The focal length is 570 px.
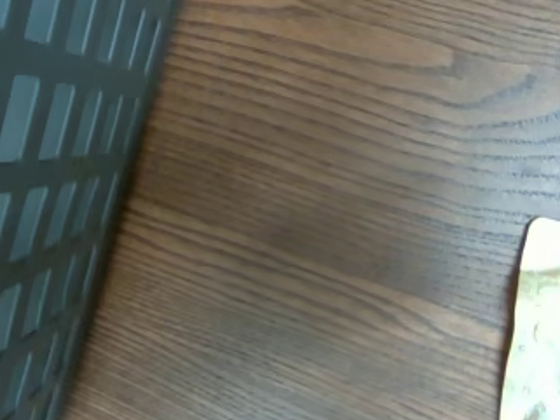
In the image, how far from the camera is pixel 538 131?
0.882 ft

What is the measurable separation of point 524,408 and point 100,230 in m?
0.220

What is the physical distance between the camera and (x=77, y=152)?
0.705 ft

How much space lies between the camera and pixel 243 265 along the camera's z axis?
0.989 feet

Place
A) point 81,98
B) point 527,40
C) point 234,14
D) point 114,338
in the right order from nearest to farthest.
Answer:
point 81,98, point 527,40, point 234,14, point 114,338

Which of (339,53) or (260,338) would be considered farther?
(260,338)

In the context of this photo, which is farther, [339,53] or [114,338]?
[114,338]

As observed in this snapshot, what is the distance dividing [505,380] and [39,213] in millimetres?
223

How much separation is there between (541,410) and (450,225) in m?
0.095

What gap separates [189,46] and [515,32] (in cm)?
16.3

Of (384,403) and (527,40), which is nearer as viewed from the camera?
(527,40)

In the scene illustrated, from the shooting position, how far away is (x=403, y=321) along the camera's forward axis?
289 mm

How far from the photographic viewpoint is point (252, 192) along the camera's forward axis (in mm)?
297

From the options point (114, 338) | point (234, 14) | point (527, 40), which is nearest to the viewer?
point (527, 40)

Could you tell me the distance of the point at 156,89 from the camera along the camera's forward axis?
11.63 inches

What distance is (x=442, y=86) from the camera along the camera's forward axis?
27.5 centimetres

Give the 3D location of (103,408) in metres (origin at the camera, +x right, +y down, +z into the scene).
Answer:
(-0.100, 0.113, 0.324)

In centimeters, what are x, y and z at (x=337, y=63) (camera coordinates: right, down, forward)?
(2.9, -7.4, 28.3)

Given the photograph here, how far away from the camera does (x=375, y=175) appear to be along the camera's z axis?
0.934 ft

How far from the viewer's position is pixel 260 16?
0.942 feet

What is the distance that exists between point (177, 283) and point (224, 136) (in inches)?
3.28

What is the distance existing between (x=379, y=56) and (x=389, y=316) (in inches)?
5.15

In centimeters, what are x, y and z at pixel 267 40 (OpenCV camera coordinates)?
(-0.6, -8.7, 28.8)
